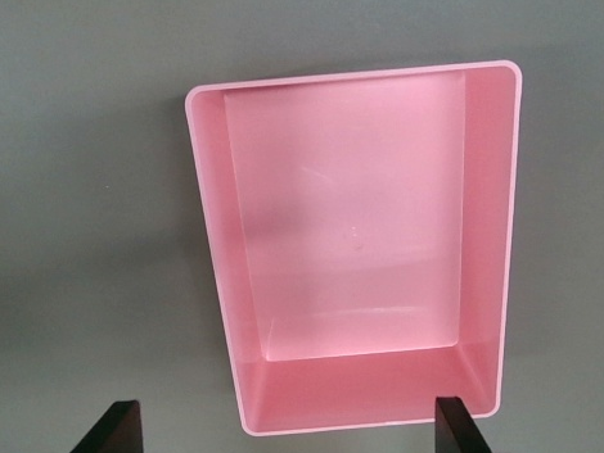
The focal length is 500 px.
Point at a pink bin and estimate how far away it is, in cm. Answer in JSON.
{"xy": [357, 190], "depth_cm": 48.2}
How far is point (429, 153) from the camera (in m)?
0.47
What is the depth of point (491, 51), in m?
0.44
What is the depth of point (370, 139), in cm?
46.3
